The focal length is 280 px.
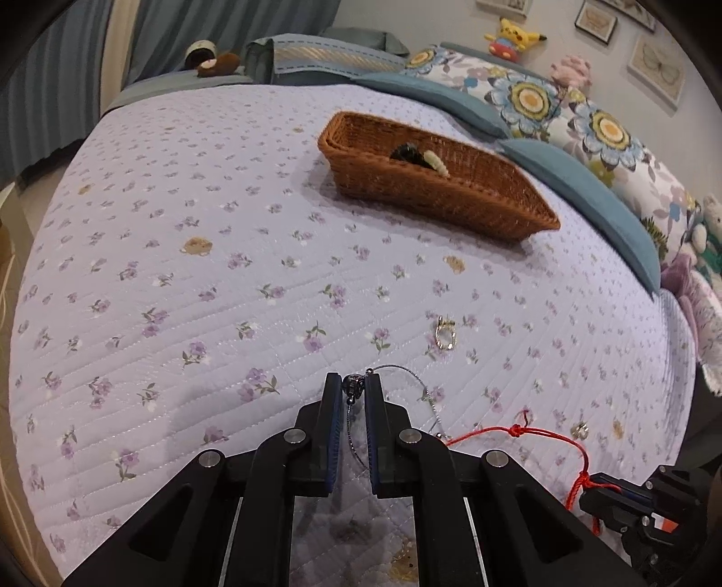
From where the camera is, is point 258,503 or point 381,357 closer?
point 258,503

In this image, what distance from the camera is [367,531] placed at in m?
0.093

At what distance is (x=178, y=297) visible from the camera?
0.143m

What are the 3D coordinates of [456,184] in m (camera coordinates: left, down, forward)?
(-0.095, -0.117, 0.230)

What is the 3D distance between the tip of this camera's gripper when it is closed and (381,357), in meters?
0.031

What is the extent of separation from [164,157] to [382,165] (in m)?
0.271

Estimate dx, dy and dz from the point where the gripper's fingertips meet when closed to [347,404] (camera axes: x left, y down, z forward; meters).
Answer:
(0.003, 0.012, 0.001)

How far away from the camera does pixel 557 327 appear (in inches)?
8.79

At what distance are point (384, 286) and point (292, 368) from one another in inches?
3.61

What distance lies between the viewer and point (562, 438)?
142mm

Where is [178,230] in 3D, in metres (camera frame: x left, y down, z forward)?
(0.135, -0.060, 0.177)

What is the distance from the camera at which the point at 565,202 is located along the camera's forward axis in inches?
21.80

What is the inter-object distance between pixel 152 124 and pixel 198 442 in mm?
553

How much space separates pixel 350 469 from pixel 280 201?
21.8 cm

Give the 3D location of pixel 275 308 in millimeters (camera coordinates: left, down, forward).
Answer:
(46, 0, 159)

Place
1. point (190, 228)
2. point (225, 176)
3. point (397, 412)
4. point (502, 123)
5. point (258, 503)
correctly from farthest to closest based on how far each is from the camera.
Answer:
point (502, 123)
point (225, 176)
point (190, 228)
point (397, 412)
point (258, 503)

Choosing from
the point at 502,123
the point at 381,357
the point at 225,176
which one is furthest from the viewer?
the point at 502,123

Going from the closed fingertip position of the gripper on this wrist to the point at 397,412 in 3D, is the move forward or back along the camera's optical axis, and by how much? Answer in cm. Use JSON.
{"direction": "back", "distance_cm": 3.3}

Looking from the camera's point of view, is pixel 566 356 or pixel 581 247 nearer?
pixel 566 356

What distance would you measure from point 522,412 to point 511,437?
0.081ft

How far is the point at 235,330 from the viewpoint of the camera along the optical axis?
0.464 ft

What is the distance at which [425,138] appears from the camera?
34.6 centimetres

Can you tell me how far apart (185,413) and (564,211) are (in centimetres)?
77.6

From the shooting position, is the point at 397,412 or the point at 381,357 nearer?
the point at 397,412

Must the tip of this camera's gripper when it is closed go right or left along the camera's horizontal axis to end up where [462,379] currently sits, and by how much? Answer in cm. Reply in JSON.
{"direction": "right", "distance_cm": 6.7}

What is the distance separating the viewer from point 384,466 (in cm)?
7.0

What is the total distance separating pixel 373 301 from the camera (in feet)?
0.599
